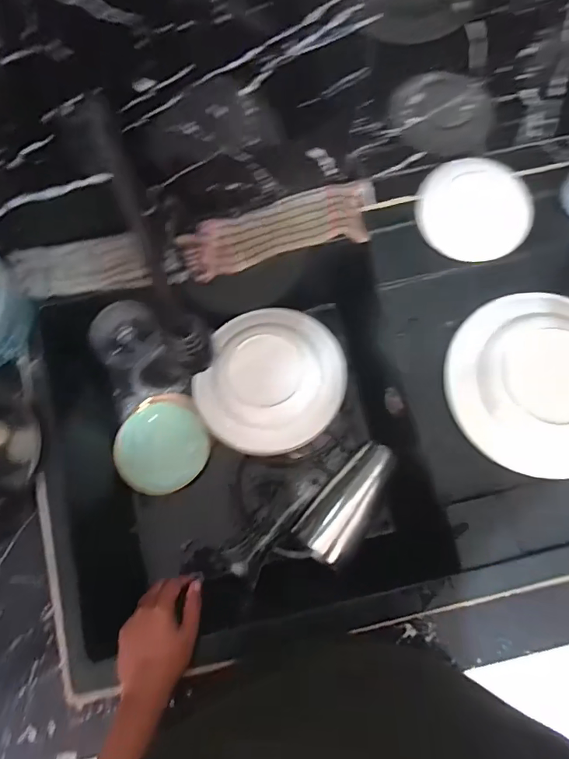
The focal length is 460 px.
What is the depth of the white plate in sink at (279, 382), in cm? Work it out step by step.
Edges: (192, 382), (347, 382)
True span ≈ 23.5 cm
Span in pixels = 347 − 192 = 155 px
Distance = focal length × true span / span in pixels = 460 × 23.5 / 155 = 69.7 cm
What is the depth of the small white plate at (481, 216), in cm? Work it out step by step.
Edges: (414, 209), (534, 209)
True span ≈ 15.7 cm
Span in pixels = 534 − 414 = 120 px
Distance = focal length × true span / span in pixels = 460 × 15.7 / 120 = 60.2 cm
